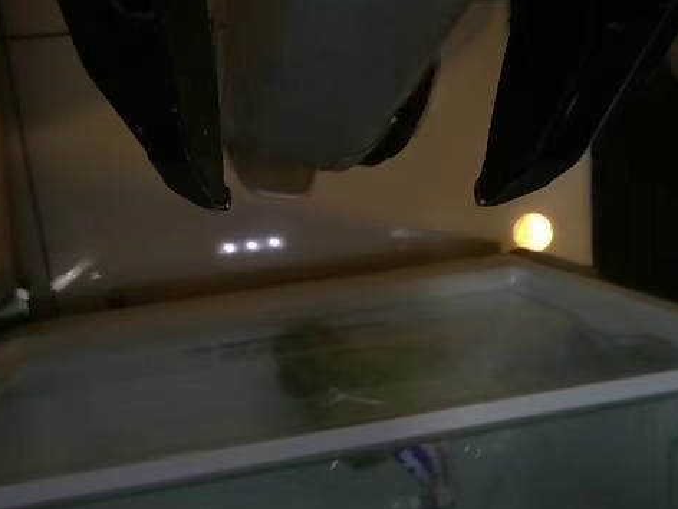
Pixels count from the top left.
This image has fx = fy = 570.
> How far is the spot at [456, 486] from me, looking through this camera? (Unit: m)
0.450 m or so.
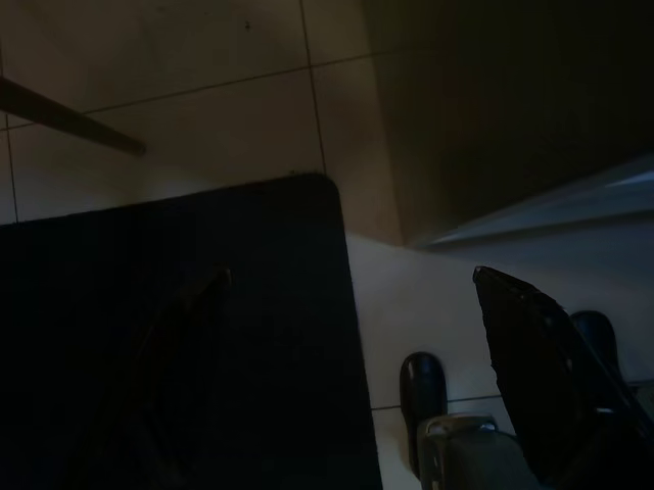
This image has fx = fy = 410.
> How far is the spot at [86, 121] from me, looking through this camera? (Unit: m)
0.601 m or so.
